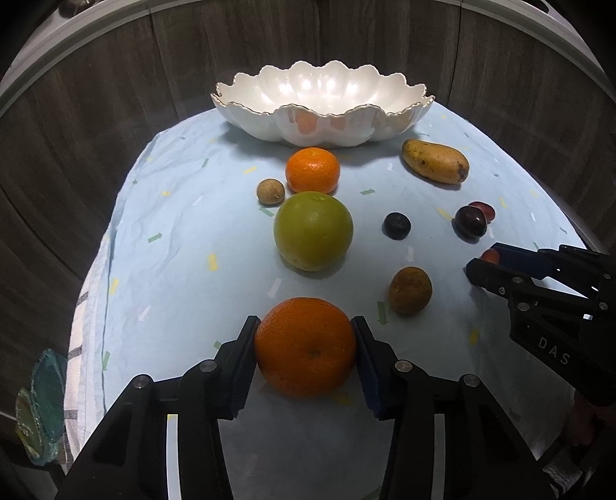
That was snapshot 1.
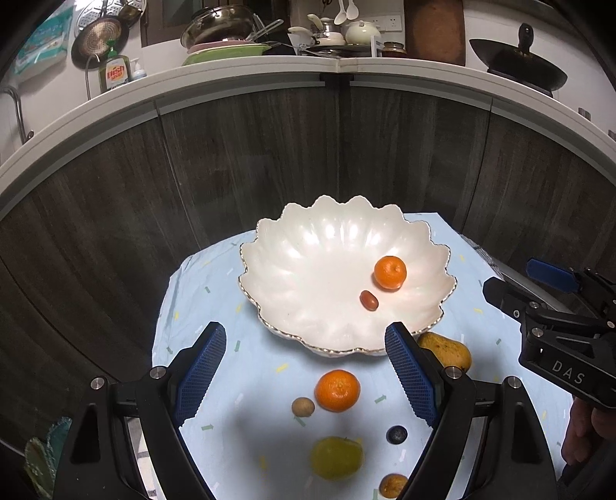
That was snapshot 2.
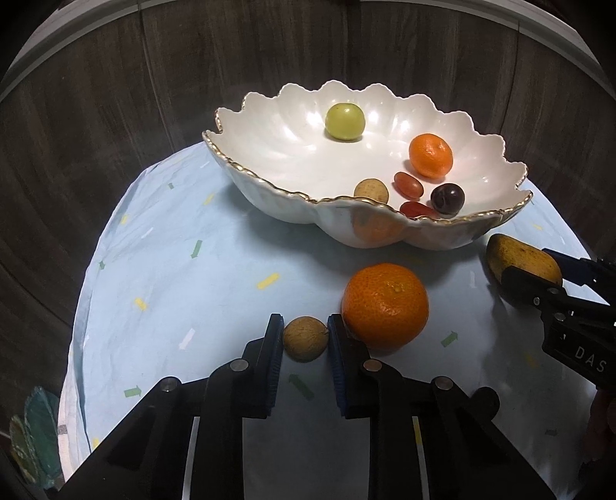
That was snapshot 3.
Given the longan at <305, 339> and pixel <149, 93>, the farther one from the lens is pixel <149, 93>.
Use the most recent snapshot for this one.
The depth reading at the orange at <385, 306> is 97 mm.
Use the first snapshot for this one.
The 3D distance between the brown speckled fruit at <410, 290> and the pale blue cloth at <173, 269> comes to 158 mm.
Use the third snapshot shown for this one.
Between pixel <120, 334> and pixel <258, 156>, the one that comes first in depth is pixel <120, 334>.
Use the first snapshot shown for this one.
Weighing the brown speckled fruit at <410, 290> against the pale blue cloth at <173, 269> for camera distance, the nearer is the brown speckled fruit.
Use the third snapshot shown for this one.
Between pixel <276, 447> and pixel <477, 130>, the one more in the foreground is pixel <276, 447>.
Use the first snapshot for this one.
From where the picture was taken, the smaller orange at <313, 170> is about 173 mm away.
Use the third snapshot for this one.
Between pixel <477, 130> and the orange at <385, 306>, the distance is 457 mm.
